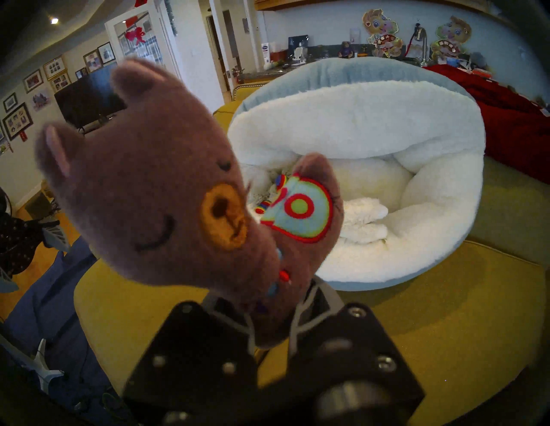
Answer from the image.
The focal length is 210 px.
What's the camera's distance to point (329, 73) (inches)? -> 11.2 inches
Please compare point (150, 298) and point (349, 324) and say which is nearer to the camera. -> Point (349, 324)
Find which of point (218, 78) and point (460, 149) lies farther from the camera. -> Point (218, 78)
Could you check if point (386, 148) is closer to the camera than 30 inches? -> Yes
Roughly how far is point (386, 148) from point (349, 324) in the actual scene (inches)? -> 14.1 inches
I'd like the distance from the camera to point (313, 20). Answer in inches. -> 59.6 inches
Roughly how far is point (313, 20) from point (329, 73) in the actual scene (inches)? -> 74.0 inches
